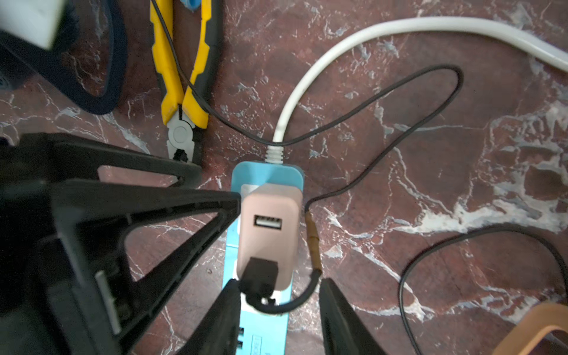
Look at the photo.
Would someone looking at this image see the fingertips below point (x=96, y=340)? No.
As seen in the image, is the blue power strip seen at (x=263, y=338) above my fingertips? No.
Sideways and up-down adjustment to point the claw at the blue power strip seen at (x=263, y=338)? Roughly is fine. Jog 1 centimeter to the left and 7 centimeters down.
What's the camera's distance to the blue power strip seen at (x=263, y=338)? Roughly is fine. 14 centimeters, roughly.
